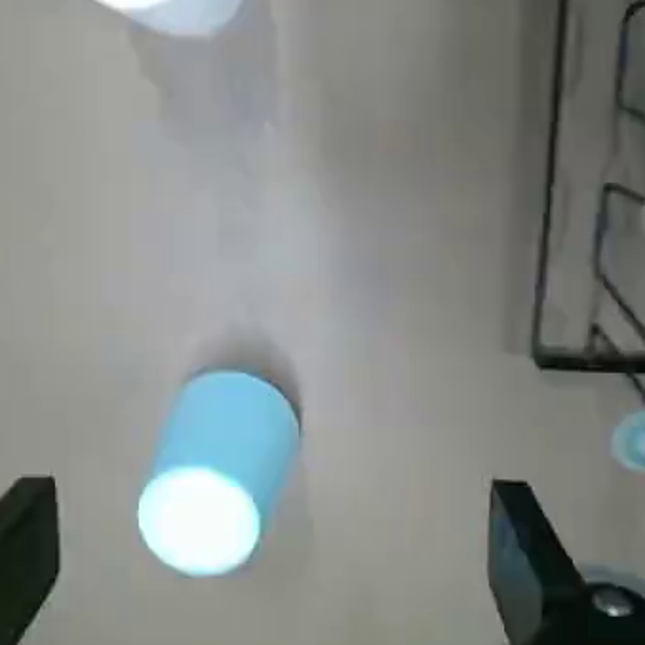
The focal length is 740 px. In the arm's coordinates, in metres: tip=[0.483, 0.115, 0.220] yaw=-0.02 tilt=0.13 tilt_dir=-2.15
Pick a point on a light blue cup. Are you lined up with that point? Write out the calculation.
Light blue cup: pixel (215, 474)
Spot straight below the gripper: (339, 249)
Error right in the image: about -0.049 m
Error up in the image: about -0.083 m
Image right, in the arm's axes = (cos(yaw), sin(yaw)) = (cos(-0.02), sin(-0.02)) = (1.000, -0.020)
Image up, in the arm's axes = (-sin(yaw), cos(yaw)) = (0.020, 1.000)
Move = error right * image right + error up * image up = -0.049 * (1.000, -0.020) + (-0.083) * (0.020, 1.000) = (-0.051, -0.082) m
Goal = tip + move = (0.483, 0.115) + (-0.051, -0.082) = (0.432, 0.033) m
Length of the move = sqrt((-0.051)^2 + (-0.082)^2) = 0.097 m
Lined up (within 0.02 m)? 0.097 >= 0.02, so no
